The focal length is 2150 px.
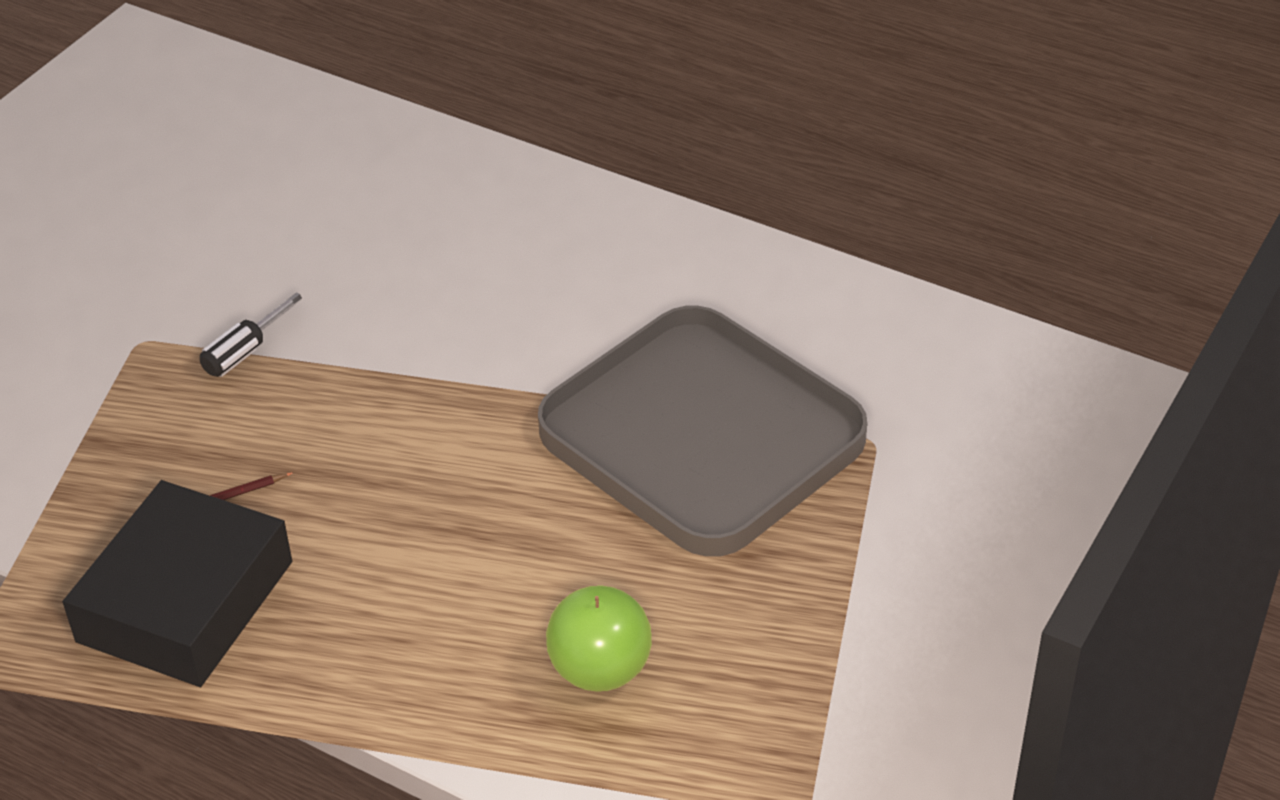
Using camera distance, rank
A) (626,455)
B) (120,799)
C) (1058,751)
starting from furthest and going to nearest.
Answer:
1. (120,799)
2. (626,455)
3. (1058,751)

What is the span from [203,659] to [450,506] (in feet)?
0.77

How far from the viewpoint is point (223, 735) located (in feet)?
7.63

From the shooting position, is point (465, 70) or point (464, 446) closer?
point (464, 446)

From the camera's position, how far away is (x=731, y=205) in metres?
2.95

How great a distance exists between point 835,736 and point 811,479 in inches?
9.04

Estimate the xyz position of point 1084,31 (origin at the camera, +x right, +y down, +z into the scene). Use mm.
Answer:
(667, -553, 3228)

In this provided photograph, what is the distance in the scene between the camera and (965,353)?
5.809 ft

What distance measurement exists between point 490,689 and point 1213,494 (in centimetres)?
53.7

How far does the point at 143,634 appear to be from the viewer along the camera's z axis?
1.52m

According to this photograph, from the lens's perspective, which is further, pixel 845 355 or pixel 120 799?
pixel 120 799

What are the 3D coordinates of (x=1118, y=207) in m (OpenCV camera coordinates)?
(0.652, -0.262, 2.933)

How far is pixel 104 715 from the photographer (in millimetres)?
2348

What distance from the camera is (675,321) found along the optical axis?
5.877 feet

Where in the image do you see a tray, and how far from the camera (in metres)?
(702, 429), 1.709 metres

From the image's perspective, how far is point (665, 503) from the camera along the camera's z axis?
5.422 ft

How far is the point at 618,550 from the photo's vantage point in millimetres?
1623

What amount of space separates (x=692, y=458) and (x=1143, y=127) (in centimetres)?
158.9
